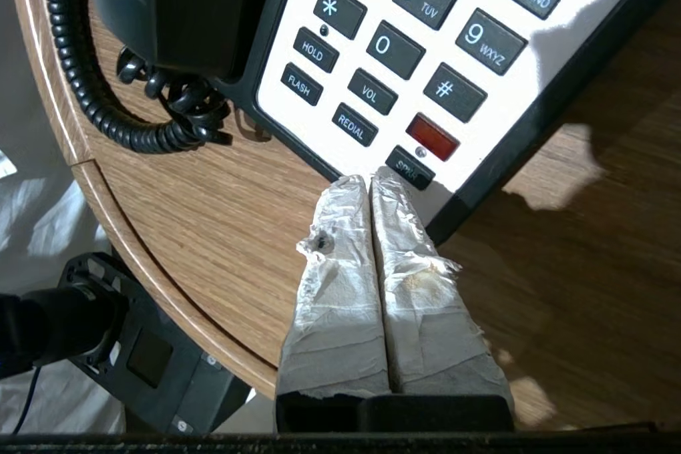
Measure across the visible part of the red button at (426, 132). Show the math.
Physical span ≈ 1.4 cm
Edge pixels: (412, 121), (453, 153)
Apparent span = √((453 − 412)² + (153 − 121)²) = 52 px
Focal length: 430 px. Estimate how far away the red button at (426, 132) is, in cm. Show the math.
Depth = focal length × physical span / apparent span = 430 × 1.4 / 52 = 11.6 cm
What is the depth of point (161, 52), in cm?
12.1
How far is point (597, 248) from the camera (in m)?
0.131
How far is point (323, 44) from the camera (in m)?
0.117
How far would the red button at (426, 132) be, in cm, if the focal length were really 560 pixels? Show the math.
Depth = focal length × physical span / apparent span = 560 × 1.4 / 52 = 15.1 cm
